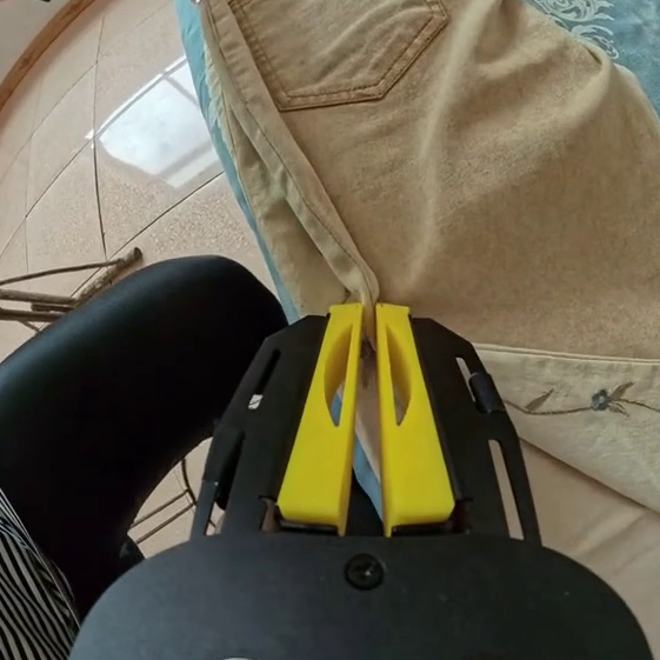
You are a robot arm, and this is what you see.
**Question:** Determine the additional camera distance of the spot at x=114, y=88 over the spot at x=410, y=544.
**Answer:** 124.6 cm

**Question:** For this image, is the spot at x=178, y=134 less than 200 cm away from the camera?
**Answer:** yes

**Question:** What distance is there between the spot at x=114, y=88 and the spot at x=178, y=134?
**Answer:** 74.8 cm

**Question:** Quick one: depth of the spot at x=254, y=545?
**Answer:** 5.0 cm

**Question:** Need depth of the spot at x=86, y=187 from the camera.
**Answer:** 129.0 cm

